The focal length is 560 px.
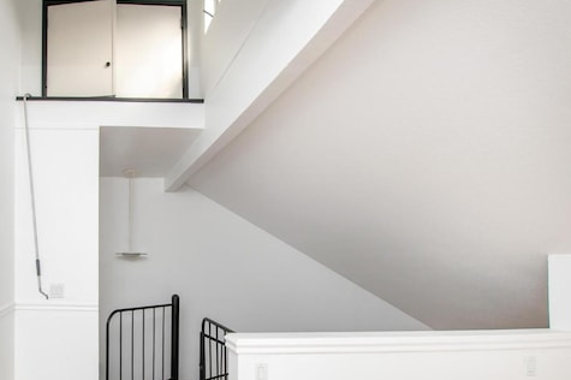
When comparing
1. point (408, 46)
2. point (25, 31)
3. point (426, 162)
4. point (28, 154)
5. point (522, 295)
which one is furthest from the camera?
point (25, 31)

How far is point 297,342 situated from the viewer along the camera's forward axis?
9.26ft

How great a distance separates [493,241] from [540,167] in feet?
2.87

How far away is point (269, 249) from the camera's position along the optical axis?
21.2 feet

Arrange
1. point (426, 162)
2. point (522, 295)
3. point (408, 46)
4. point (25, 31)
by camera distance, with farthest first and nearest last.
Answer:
1. point (25, 31)
2. point (522, 295)
3. point (426, 162)
4. point (408, 46)

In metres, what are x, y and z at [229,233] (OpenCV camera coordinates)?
(-0.66, 0.51, 6.46)

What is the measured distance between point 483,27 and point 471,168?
881 mm

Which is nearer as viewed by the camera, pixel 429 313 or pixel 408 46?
pixel 408 46

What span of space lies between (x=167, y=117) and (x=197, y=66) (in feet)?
3.72

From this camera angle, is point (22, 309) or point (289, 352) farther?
point (22, 309)

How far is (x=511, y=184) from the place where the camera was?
2492mm

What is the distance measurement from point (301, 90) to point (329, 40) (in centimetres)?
74

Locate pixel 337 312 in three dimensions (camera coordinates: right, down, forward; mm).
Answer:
(587, 1392, 6375)

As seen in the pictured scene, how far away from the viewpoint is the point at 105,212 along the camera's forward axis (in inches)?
241

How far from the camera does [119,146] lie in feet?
16.2

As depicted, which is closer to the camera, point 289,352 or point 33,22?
point 289,352

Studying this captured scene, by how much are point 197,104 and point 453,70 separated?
8.49 ft

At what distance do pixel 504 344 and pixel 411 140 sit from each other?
1.21m

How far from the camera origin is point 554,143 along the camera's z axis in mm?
2100

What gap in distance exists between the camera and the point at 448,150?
253 centimetres

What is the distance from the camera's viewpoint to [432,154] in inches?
104

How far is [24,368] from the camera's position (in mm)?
4039

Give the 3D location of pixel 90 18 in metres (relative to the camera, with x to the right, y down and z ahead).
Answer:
(-1.74, -1.52, 4.96)
